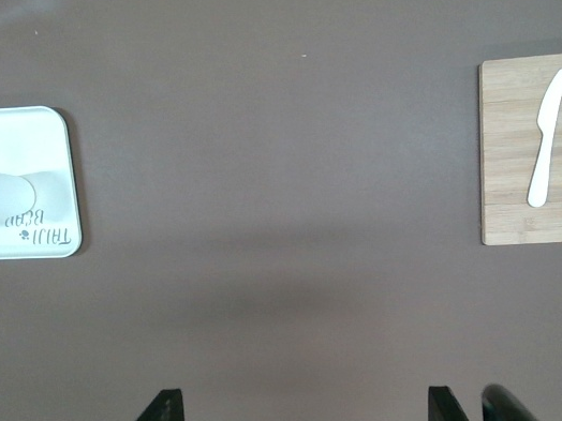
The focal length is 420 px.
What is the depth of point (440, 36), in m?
0.54
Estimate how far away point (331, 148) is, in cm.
57.0
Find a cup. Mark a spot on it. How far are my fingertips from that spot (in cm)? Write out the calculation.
Where the fingertips would meet: at (305, 393), depth ≈ 16.4 cm
Cup: at (10, 192), depth ≈ 56.6 cm
Ahead = object depth − fingertip depth = 56.6 − 16.4 = 40.2 cm
Right of the fingertips ≈ -43.4 cm
Down from the fingertips ≈ -12.9 cm
Total distance = √(ahead² + right² + down²) = √(40.2² + (-43.4)² + (-12.9)²) = 60.5 cm
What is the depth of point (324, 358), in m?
0.62
